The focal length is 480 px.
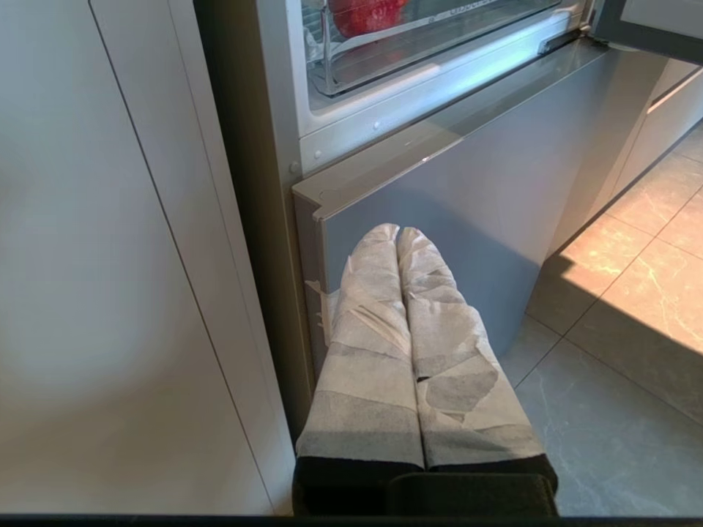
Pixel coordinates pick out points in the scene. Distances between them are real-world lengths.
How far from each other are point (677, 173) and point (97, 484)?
2.094 m

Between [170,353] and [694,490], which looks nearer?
[170,353]

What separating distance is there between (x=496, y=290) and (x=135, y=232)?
665mm

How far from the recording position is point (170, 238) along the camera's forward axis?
0.416m

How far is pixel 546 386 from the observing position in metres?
1.190

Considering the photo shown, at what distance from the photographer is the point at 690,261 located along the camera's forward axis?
1.490 m

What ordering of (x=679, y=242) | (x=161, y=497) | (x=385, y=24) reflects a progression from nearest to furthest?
(x=385, y=24), (x=161, y=497), (x=679, y=242)

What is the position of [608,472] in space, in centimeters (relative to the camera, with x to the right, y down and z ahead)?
(56.0, 45.6, 103.4)

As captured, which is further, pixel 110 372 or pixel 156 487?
pixel 156 487

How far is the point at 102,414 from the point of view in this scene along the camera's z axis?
466 mm

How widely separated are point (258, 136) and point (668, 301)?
1.394 metres

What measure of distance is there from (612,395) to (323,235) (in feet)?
3.459

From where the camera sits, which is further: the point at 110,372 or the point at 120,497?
the point at 120,497

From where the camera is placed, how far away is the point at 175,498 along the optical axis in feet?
2.088

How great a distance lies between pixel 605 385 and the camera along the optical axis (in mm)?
1188

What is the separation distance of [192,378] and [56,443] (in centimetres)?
13.9

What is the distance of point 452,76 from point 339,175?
0.212 m

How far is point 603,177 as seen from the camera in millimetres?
1335

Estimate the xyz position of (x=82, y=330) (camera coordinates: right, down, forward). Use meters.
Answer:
(-0.226, 0.056, 0.400)

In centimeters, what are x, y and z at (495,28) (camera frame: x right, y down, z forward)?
(18.2, -30.0, 61.2)

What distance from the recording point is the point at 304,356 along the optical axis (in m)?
0.617

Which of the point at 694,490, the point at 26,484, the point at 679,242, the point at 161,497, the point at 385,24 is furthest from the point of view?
the point at 679,242

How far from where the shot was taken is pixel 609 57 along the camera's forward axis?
711mm
